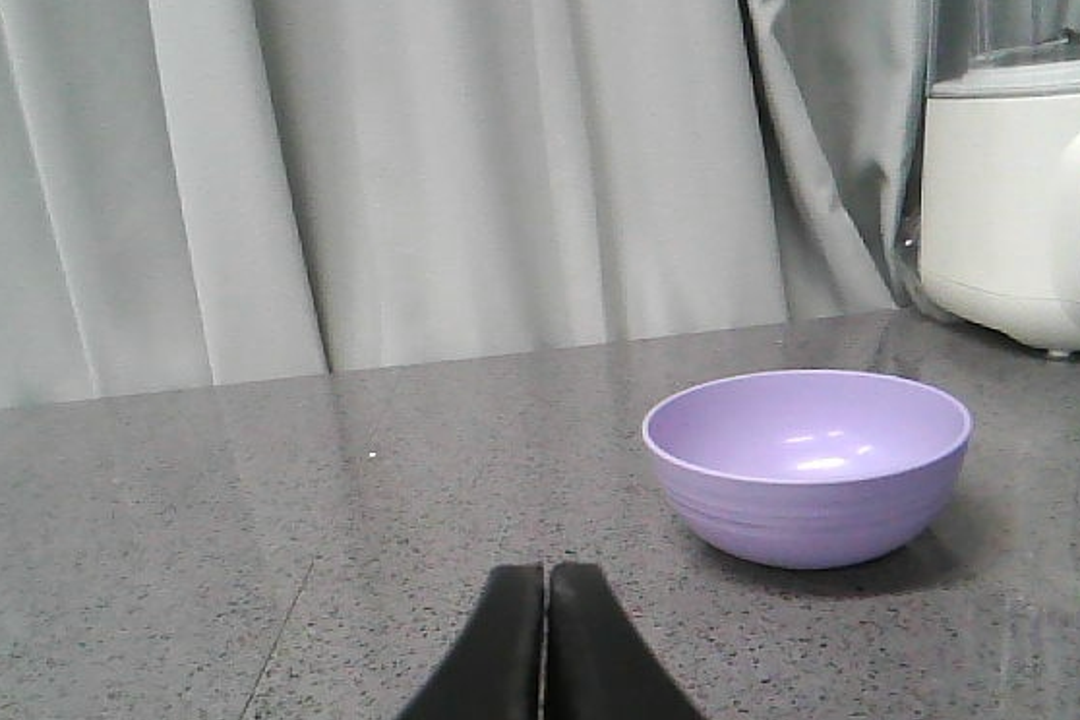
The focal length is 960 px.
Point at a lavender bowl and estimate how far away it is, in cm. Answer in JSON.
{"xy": [852, 436], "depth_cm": 47.6}
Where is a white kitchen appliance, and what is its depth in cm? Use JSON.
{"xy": [1046, 115], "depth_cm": 56.2}
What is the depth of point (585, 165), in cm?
76.2
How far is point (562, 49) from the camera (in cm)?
72.8
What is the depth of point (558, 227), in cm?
77.3
